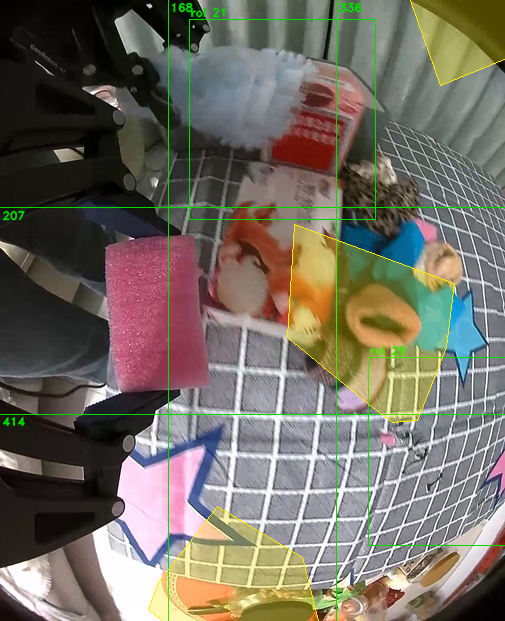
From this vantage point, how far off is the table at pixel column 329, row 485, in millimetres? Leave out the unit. 183
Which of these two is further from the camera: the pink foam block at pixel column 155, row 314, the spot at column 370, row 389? spot at column 370, row 389
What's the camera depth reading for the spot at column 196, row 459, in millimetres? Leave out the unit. 195
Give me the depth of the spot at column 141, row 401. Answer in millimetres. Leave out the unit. 84
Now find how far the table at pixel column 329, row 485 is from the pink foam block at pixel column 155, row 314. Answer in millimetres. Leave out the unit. 232
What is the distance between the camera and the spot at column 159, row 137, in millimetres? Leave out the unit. 945
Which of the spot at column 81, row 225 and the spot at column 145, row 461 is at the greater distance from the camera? spot at column 81, row 225
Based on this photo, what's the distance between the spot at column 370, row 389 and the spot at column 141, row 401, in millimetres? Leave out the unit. 165
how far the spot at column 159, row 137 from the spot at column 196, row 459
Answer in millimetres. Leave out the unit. 1336
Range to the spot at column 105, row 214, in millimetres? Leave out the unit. 73
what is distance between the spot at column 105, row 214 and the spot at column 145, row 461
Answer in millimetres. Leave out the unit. 224
